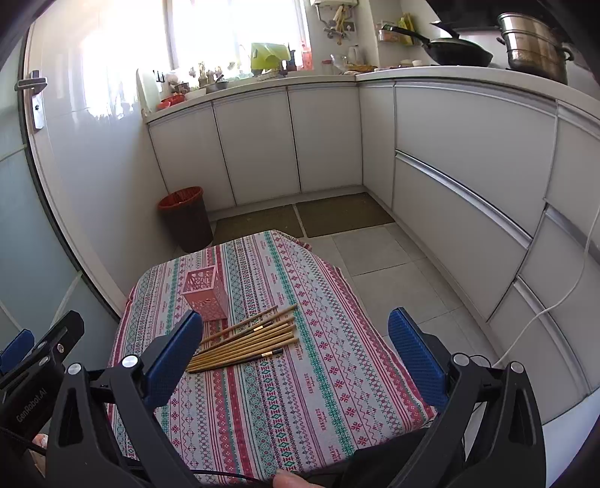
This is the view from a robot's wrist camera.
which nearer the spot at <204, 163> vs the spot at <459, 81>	The spot at <459, 81>.
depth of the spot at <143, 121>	36.4 inches.
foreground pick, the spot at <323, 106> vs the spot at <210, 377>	The spot at <210, 377>.
